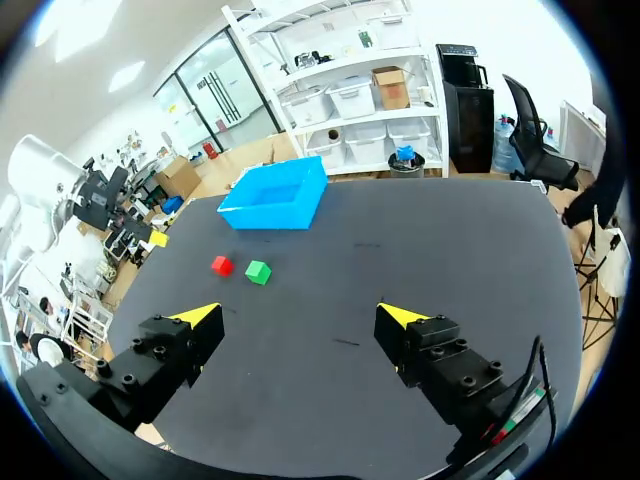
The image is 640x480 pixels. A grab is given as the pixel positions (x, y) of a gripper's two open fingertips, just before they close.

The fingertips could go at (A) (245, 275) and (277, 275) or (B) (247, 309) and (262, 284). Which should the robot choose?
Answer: A

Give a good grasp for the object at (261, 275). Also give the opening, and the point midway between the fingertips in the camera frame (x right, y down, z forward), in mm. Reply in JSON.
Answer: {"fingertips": [[248, 286], [273, 263]], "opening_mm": 63, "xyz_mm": [-86, 75, 372]}

